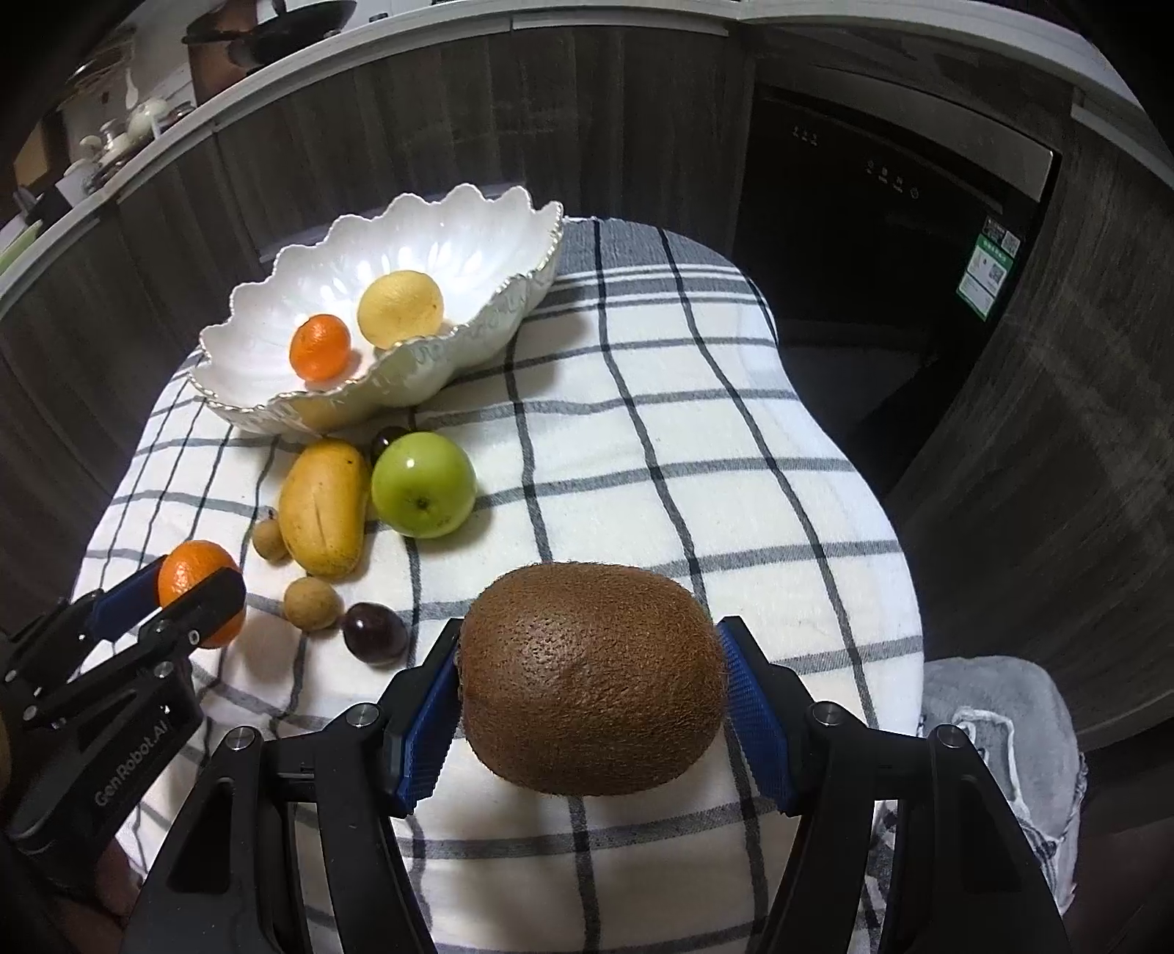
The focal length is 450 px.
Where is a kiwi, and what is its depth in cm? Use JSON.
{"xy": [593, 671], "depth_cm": 7.9}
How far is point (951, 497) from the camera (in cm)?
33.1
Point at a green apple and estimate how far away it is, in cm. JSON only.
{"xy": [422, 481], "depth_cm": 17.8}
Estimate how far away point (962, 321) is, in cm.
30.4
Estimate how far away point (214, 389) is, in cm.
20.8
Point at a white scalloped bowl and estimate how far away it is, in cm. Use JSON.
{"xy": [491, 253], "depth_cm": 32.2}
